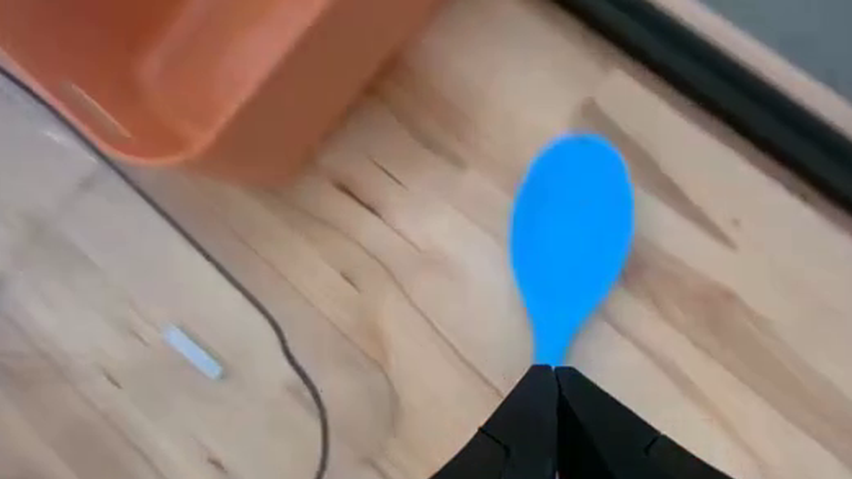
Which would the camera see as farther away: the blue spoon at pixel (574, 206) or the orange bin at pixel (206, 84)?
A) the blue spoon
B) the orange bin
B
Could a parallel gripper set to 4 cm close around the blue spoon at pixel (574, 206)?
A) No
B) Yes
A
